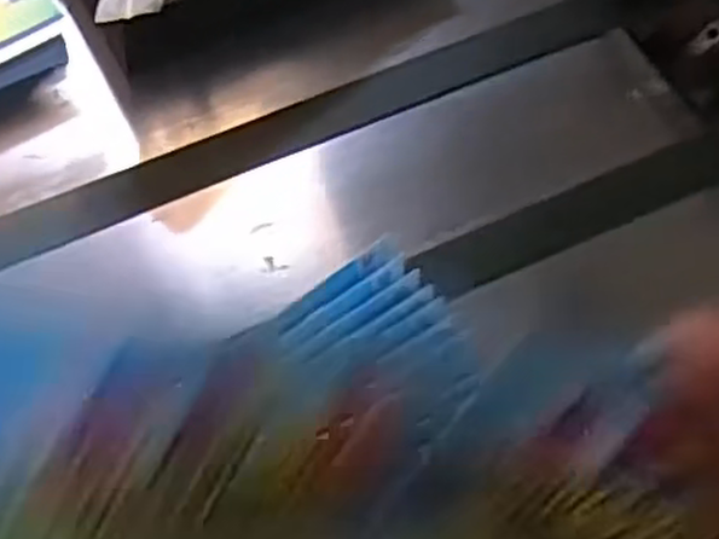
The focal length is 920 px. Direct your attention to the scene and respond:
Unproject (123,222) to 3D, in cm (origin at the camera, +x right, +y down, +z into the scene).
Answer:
(-13.3, -2.7, 50.1)

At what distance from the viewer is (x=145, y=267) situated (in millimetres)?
501

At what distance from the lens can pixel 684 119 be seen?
588mm

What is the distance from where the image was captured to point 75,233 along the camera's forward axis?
49.6 cm

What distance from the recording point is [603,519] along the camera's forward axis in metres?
0.320

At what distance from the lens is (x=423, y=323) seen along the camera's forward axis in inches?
15.16

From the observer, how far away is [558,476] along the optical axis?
0.314 m

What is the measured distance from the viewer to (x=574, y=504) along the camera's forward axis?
31.8 cm

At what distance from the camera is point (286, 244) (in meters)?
0.510

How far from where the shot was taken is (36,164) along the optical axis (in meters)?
0.512
